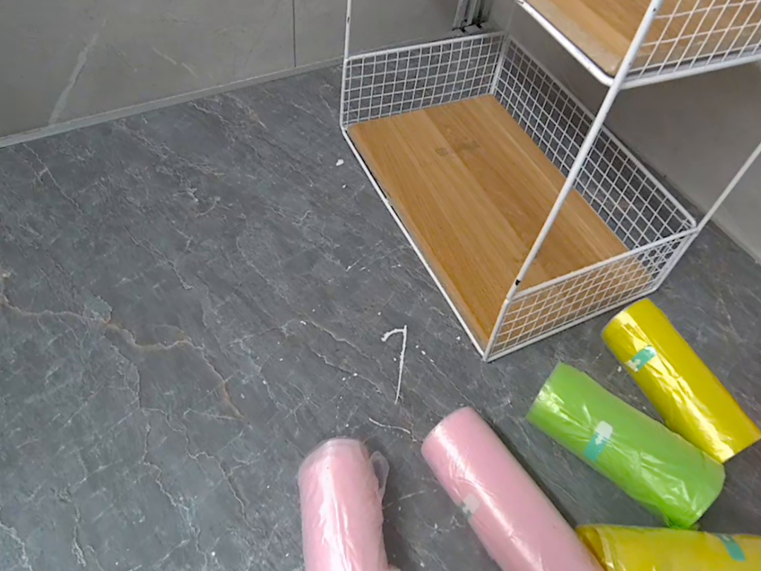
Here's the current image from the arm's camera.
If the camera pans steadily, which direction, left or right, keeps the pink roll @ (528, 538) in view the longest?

right

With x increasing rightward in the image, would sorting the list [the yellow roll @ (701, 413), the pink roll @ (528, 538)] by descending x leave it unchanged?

yes

